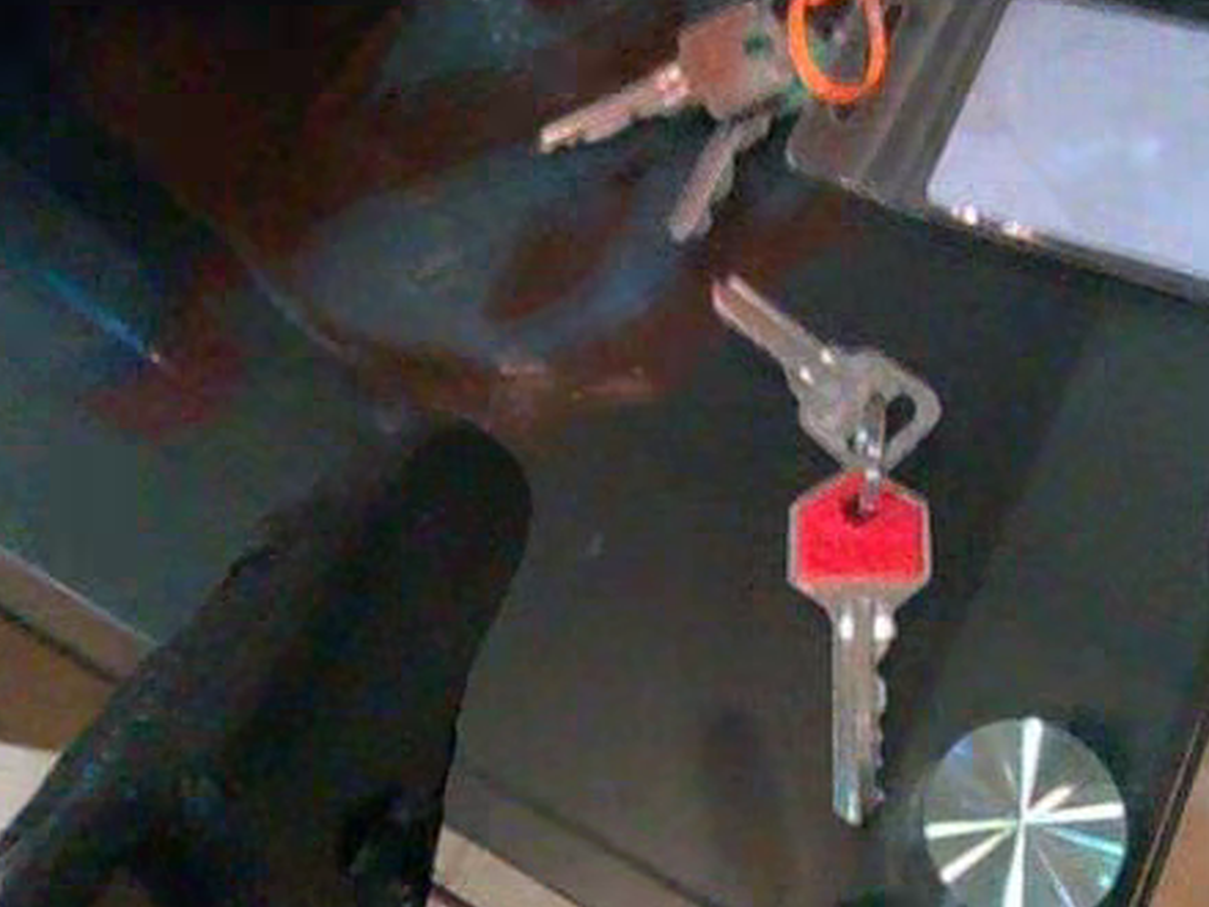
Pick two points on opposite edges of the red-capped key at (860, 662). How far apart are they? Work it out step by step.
Actual size ≈ 5.3 cm
Edge pixels: (860, 474), (860, 823)
Size in pixels = 823 - 474 = 349 px
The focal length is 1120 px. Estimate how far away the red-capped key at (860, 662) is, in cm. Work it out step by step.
Distance from the camera = focal length × actual size / size in pixels = 1120 × 5.3 / 349 = 17.0 cm
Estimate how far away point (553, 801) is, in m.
0.178
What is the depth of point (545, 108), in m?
0.233
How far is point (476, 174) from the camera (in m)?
0.229
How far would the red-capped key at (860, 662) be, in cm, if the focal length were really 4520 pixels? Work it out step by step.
Distance from the camera = focal length × actual size / size in pixels = 4520 × 5.3 / 349 = 68.6 cm
